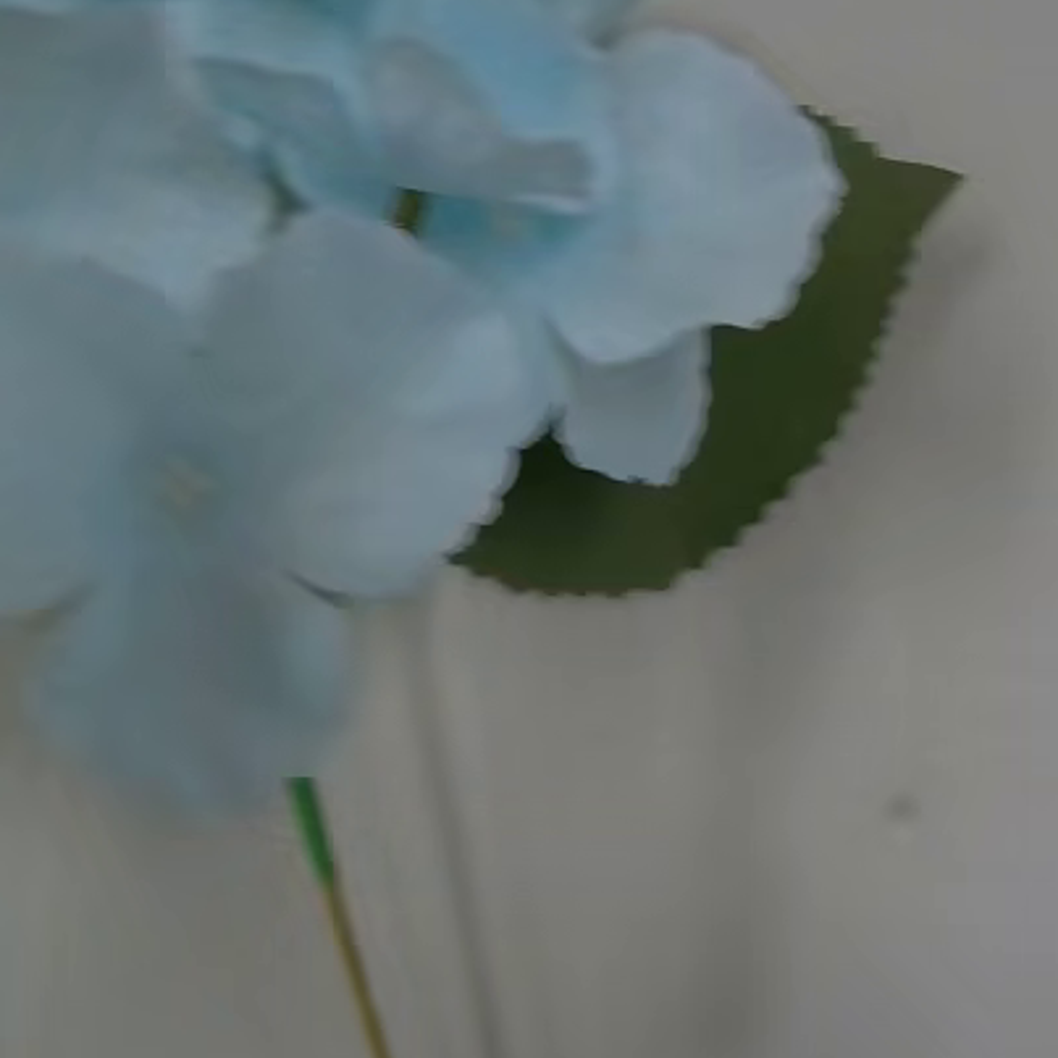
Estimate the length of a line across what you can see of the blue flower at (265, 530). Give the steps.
Real size ≈ 5.6 cm
Opposite edges: (265, 250), (265, 794)
Apparent size = 794 - 250 = 544 px
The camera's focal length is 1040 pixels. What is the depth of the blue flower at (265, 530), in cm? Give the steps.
Distance from the camera = focal length × real size / apparent size = 1040 × 5.6 / 544 = 10.7 cm
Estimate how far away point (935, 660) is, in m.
0.181
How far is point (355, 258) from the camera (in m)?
0.105
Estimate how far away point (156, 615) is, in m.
0.103
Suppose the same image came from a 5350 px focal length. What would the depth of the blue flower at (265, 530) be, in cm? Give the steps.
Distance from the camera = focal length × real size / apparent size = 5350 × 5.6 / 544 = 55.1 cm
